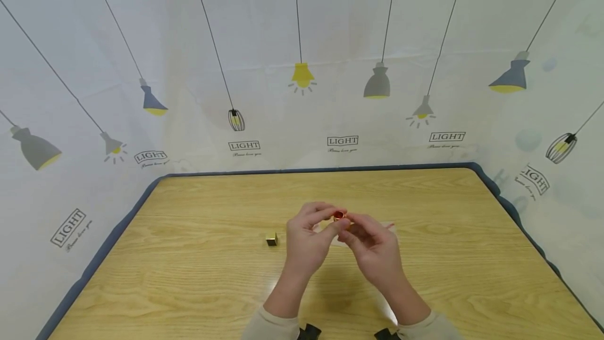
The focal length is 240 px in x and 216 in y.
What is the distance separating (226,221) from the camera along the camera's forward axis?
0.637m

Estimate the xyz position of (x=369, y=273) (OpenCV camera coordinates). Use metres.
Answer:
(0.102, 0.172, 0.354)

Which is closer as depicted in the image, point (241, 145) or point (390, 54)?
point (390, 54)

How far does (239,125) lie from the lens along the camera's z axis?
2.187 ft

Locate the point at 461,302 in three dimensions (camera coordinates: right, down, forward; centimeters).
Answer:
(30.1, 27.7, 44.5)

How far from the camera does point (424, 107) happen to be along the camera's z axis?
2.025 feet

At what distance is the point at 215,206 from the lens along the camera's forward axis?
68.3 cm

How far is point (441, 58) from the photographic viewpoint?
0.536m

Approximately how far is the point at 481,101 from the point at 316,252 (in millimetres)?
598

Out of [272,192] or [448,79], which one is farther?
[272,192]

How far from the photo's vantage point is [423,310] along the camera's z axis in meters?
0.330

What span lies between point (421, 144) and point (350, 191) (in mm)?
257

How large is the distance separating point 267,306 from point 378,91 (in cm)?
56.2

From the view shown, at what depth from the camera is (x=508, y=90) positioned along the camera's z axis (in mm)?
569

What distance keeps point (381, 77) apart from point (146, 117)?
619 mm

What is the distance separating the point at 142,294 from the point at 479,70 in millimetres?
930

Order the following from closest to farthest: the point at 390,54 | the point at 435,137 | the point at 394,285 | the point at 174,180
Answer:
the point at 394,285, the point at 390,54, the point at 435,137, the point at 174,180

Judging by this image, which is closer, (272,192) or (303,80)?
(303,80)

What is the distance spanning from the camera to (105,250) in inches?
23.19

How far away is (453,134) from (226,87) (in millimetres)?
634

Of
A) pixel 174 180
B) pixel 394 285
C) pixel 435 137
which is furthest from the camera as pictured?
pixel 174 180

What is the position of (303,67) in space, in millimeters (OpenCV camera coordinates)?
(6, -269, 554)

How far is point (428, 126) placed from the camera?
656mm
